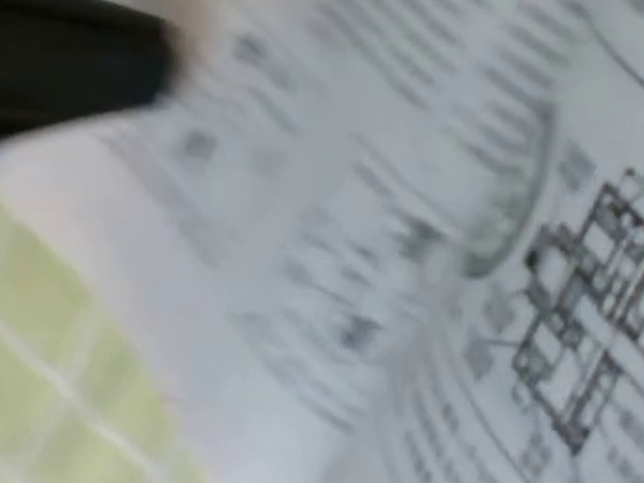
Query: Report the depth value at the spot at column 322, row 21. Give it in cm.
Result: About 26.7 centimeters
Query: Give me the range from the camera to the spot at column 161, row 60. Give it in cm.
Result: About 29.1 centimeters
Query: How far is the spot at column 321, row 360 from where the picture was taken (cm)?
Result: About 26.6 centimeters
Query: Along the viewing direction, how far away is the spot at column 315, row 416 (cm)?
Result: About 26.9 centimeters
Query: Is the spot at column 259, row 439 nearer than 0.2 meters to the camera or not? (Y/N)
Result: N
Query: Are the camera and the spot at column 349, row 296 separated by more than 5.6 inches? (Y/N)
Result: Y
